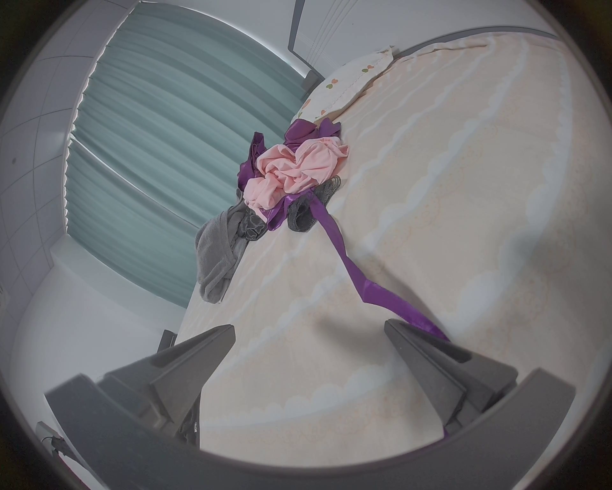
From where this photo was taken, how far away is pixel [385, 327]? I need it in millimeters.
82 millimeters

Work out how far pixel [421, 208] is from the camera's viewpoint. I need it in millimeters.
94 millimeters

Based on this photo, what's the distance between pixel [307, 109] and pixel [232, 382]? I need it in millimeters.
678 millimeters

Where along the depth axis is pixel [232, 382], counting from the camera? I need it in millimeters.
159 millimeters

